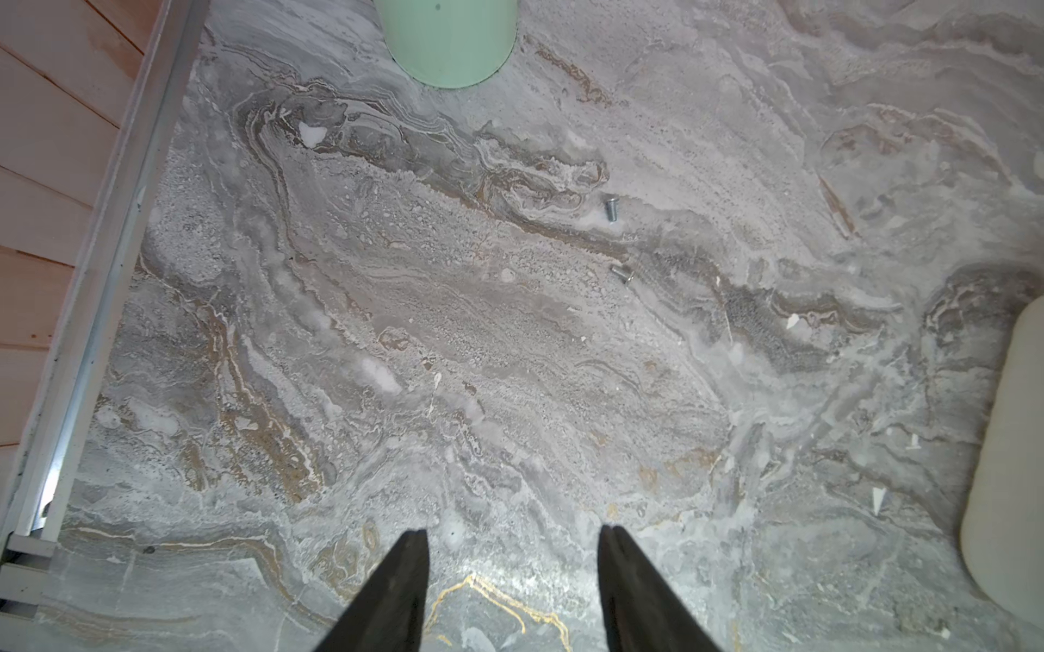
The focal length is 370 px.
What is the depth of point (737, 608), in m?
0.25
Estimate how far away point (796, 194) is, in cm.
28.1
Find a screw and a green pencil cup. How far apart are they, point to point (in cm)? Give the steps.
Screw: pixel (621, 270), depth ≈ 26.8 cm
Green pencil cup: pixel (451, 39), depth ≈ 24.3 cm
Offset in the image plane ≈ 18.4 cm
Depth offset = 26.8 - 24.3 = 2.5 cm
Straight-line distance = √(offset in the image plane² + depth offset²) = √(18.4² + 2.5²) = 18.6 cm
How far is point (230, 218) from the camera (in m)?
0.27
